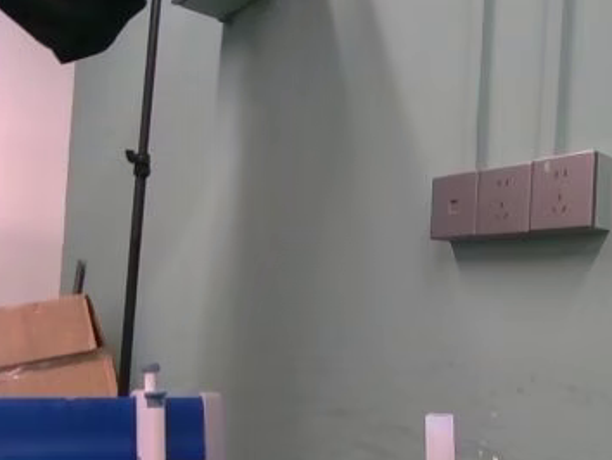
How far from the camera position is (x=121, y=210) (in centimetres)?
217.3

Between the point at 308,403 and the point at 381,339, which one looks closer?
the point at 381,339

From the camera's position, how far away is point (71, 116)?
268.6 cm

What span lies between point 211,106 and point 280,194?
41.5 cm

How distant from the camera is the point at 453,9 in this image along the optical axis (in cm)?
100.2

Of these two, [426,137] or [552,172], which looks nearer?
[552,172]

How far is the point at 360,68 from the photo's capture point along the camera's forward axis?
1182 mm

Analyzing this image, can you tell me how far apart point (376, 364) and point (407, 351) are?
7.5cm

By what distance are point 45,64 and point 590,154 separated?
234.2cm

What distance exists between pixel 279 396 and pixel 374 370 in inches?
11.46

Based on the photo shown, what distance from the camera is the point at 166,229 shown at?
1819 millimetres

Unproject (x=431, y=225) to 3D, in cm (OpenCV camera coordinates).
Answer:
(17.4, -0.6, 93.6)

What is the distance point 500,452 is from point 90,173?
1.941 m

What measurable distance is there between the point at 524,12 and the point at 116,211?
158.6 cm

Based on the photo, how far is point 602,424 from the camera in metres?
0.706

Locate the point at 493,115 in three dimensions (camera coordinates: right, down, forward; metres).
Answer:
(0.252, -0.154, 0.910)

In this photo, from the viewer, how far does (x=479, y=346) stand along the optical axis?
0.876 metres

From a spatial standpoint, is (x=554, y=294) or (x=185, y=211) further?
(x=185, y=211)

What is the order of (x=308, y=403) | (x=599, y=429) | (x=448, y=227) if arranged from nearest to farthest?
(x=599, y=429), (x=448, y=227), (x=308, y=403)

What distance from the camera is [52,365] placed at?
176.4 cm

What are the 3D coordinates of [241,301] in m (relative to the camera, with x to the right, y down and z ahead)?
(-0.132, 0.152, 1.446)

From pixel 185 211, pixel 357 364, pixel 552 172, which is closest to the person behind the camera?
pixel 552 172

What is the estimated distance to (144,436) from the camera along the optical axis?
0.652m
